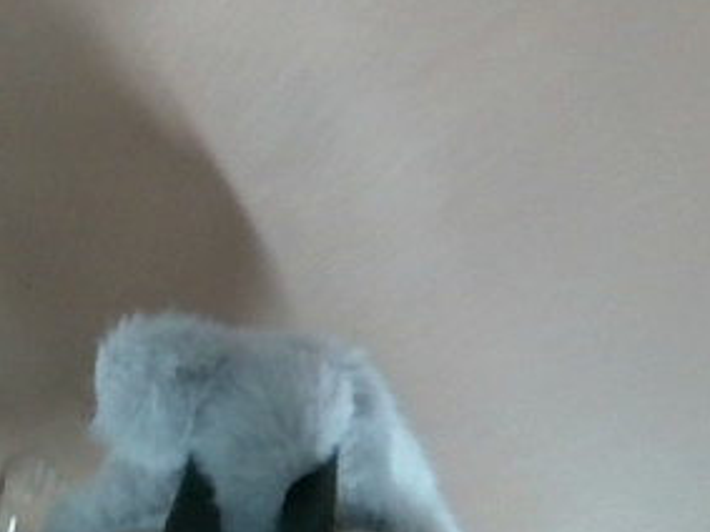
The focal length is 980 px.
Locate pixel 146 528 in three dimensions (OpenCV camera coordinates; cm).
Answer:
(-2.8, 3.5, 13.4)

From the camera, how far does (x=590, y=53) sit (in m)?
0.22

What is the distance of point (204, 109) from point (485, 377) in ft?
0.36

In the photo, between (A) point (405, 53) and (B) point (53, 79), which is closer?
(B) point (53, 79)

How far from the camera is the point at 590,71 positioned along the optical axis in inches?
8.61

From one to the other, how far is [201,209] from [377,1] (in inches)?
2.23

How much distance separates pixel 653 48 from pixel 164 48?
4.42 inches

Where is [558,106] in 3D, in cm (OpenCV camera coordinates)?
(4.6, -3.7, 22.1)

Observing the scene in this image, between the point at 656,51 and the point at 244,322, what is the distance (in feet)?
0.37

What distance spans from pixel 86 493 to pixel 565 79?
0.13 m

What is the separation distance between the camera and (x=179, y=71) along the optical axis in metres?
0.19

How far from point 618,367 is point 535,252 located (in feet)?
0.17

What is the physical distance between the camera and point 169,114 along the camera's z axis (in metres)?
0.19

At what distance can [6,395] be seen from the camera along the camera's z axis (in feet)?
0.69

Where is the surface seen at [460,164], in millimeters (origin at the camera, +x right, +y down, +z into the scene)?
(24, -23, 220)

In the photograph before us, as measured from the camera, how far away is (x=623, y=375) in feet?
0.90

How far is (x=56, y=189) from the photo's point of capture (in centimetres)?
19.1

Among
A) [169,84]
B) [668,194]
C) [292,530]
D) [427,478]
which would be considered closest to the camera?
[292,530]

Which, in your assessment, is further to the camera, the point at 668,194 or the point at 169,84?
the point at 668,194

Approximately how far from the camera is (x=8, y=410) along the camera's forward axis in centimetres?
21.4

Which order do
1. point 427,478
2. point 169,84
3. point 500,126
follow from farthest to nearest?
point 500,126 > point 169,84 > point 427,478

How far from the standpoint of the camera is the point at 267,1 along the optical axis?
18.5cm

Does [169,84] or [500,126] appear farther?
[500,126]
